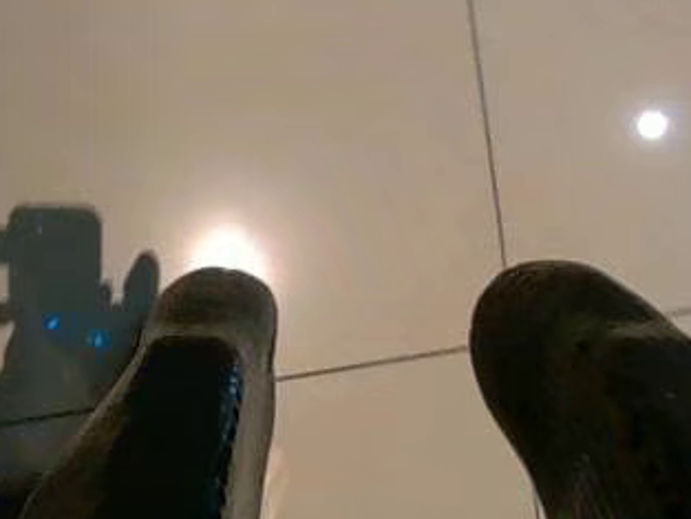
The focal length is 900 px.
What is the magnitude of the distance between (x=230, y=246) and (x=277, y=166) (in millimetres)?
68

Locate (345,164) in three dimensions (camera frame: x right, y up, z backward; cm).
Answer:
(-0.1, 7.0, -66.5)

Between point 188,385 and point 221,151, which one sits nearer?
point 188,385

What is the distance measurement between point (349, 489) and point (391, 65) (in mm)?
320

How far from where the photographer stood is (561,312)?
0.087 meters

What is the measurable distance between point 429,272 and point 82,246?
25.7 centimetres

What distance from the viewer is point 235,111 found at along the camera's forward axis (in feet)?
2.132

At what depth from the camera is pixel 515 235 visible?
69.6cm

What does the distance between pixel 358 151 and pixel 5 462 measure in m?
0.342

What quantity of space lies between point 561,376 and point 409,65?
0.616 m

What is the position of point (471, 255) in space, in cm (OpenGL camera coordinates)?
(9.6, 0.3, -68.5)

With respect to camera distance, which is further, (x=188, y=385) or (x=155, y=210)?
(x=155, y=210)

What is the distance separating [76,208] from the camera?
63.2 cm

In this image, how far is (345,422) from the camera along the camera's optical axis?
2.176ft

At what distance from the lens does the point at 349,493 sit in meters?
0.664

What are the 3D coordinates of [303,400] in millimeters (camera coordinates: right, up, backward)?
(-32, -105, -658)

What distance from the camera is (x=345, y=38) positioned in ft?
2.183

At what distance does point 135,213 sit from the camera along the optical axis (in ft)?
2.091

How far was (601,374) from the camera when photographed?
7.6 centimetres
